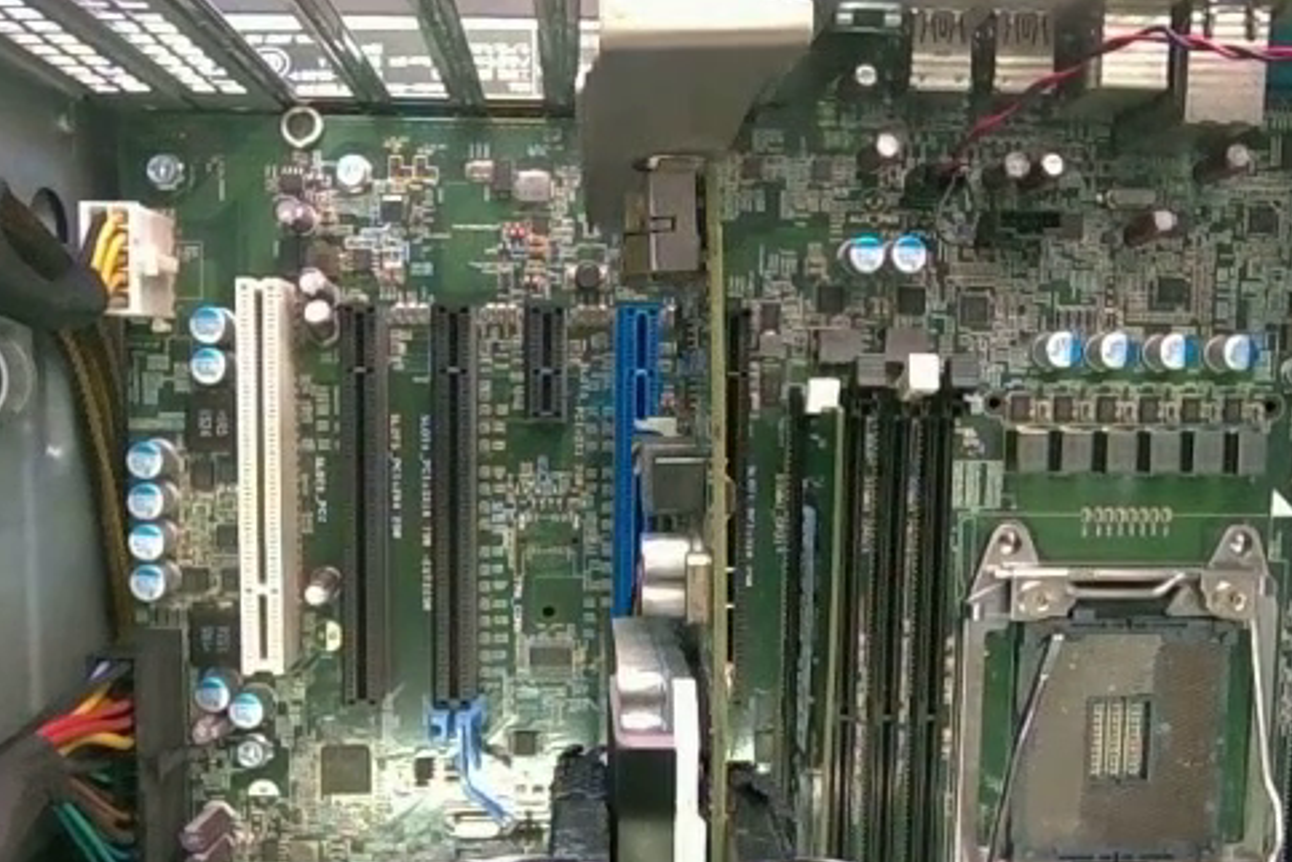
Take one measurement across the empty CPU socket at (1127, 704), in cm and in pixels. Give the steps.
Actual span ≈ 7.1 cm
Endpoints: (960, 700), (1252, 707)
Apparent span = sqrt((1252 - 960)^2 + (707 - 700)^2) = 292 px
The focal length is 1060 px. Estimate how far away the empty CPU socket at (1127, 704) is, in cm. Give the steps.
Distance = focal length * actual span / apparent span = 1060 * 7.1 / 292 = 25.8 cm
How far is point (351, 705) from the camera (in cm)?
24.3
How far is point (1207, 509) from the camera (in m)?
0.247
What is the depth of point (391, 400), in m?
0.239
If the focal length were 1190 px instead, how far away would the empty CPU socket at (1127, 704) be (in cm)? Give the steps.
Distance = focal length * actual span / apparent span = 1190 * 7.1 / 292 = 28.9 cm
